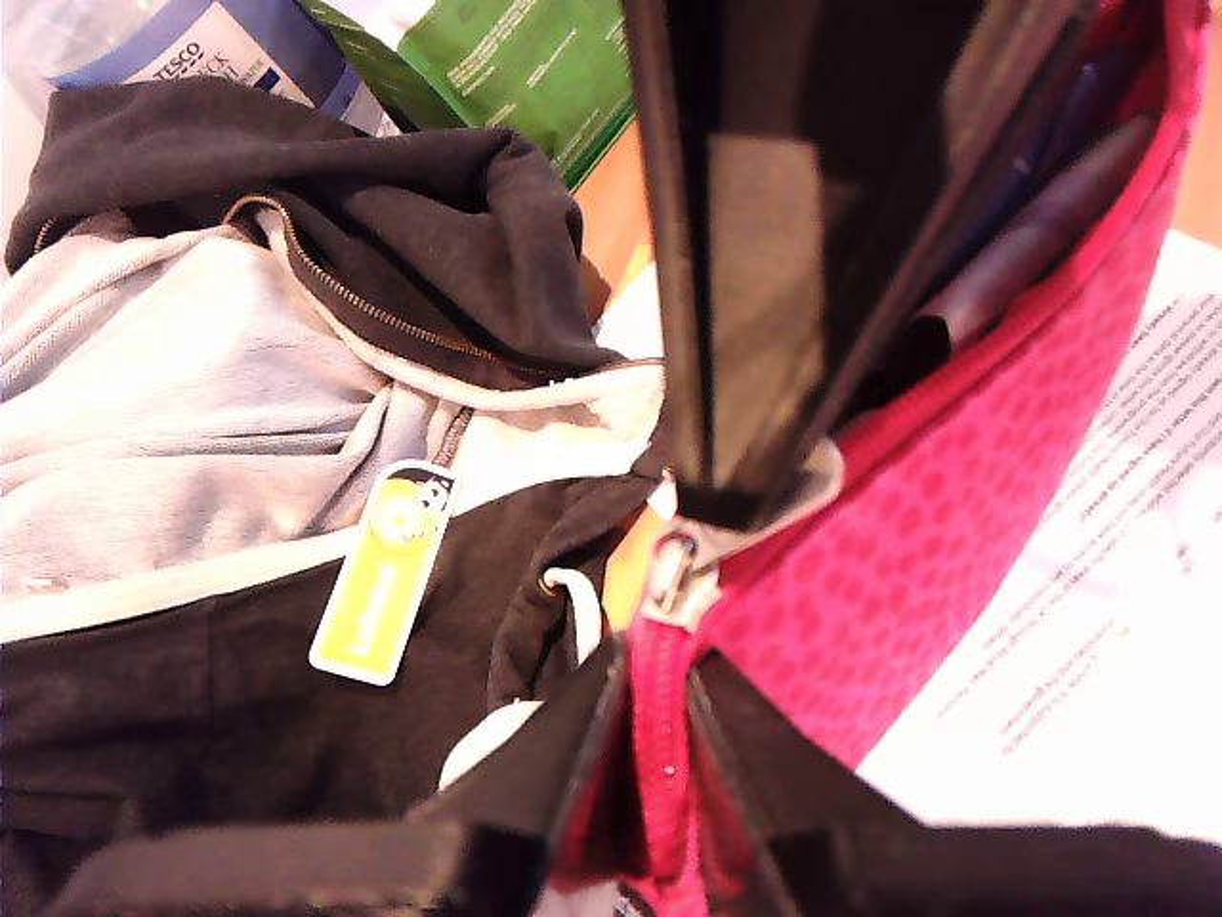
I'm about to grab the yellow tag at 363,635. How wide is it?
That'd be about 3.5 cm.
